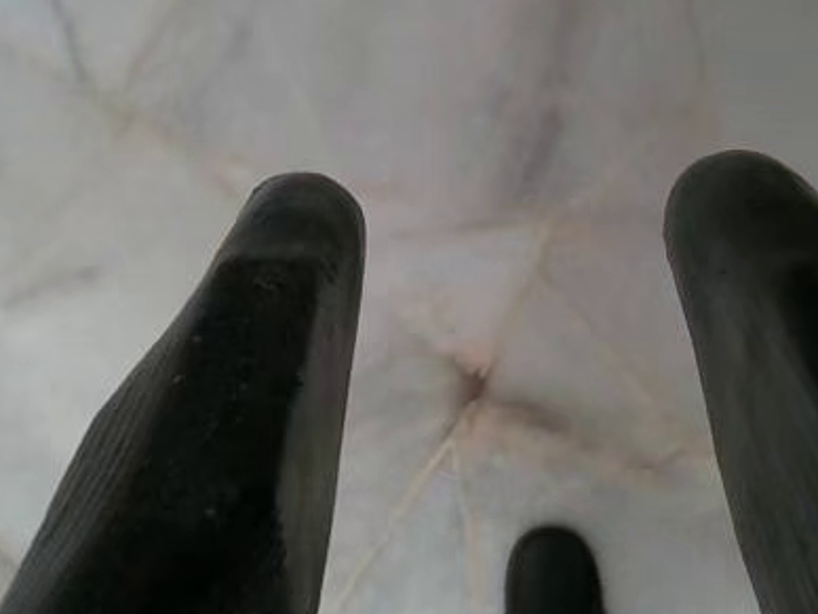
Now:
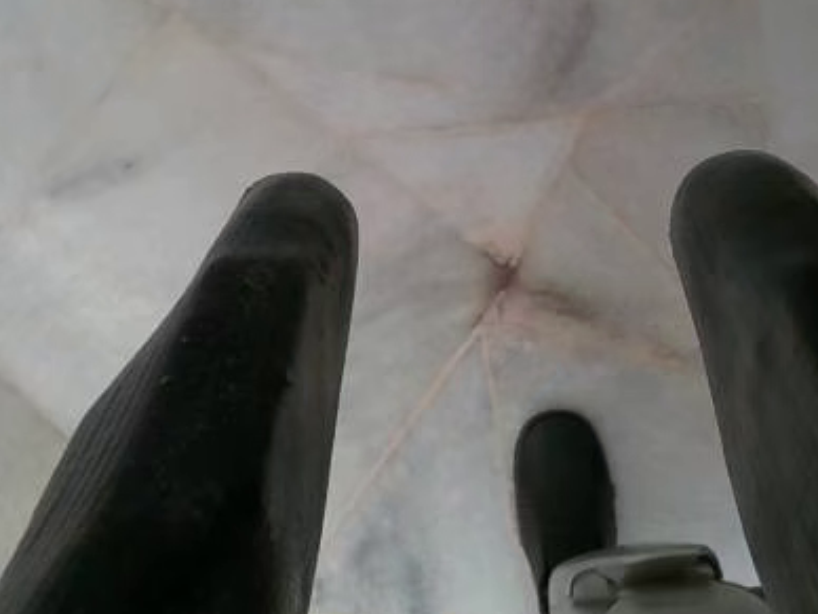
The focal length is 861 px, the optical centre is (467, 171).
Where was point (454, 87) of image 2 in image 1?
[421, 194]
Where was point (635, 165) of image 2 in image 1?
[603, 272]
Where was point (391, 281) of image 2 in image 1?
[358, 393]
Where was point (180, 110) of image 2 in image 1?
[143, 218]
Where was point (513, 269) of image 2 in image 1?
[482, 379]
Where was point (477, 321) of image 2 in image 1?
[447, 434]
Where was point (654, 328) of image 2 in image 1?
[626, 438]
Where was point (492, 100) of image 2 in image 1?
[459, 207]
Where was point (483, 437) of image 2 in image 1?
[455, 557]
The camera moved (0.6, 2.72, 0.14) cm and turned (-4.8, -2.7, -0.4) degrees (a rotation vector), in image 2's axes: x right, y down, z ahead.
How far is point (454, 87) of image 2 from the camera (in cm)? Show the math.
In image 1: (421, 194)
Lens distortion: small
Without the rotation = (421, 194) rotated by (4.8, 2.7, 0.4) degrees = (462, 122)
Shift in y = 122 - 87 = 35 px
Pixels from centre = 122 - 171 = -49 px
Depth = (focal length × move down - pixels from centre × move ahead) / shift = (861 × 2.72 - (-49) × 0.14) / 35 = (2341.92 - (-6.86)) / 35 = 2348.78 / 35 = 67.1 cm
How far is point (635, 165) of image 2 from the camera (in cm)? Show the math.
In image 1: (603, 272)
Lens distortion: small
Without the rotation = (603, 272) rotated by (4.8, 2.7, 0.4) degrees = (643, 201)
Shift in y = 201 - 165 = 36 px
Pixels from centre = 201 - 171 = 30 px
Depth = (focal length × move down - pixels from centre × move ahead) / shift = (861 × 2.72 - 30 × 0.14) / 36 = (2341.92 - 4.2) / 36 = 2337.72 / 36 = 64.9 cm
